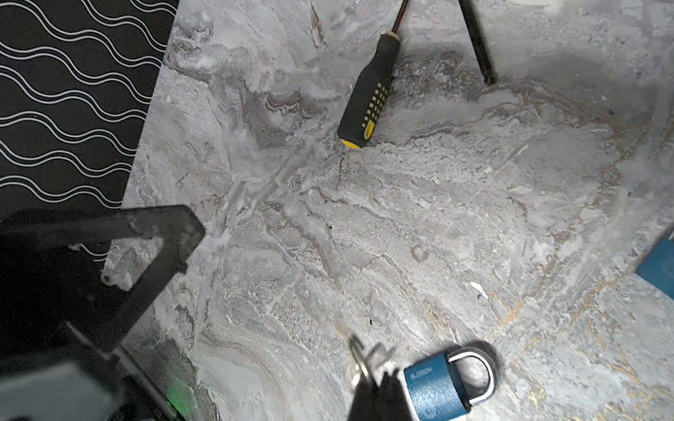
> How far from the camera would you say the tabletop at 501,179 is?
~0.251 m
> Of the two, the blue metal padlock at 433,393 and the small silver key at 362,357, which is closest to the camera?
the blue metal padlock
> ok so the spot at 120,74 and the spot at 179,253, which one is further away from the camera in this shot
the spot at 120,74
> Estimate how far from the lens the spot at 279,412 is.
~0.355 m
> Estimate the camera's range to the spot at 370,109.
~0.300 m
> Tell me if the spot at 30,147 is beyond 0.37 m from the camera.
yes
> Estimate depth: the spot at 196,303.
~0.447 m
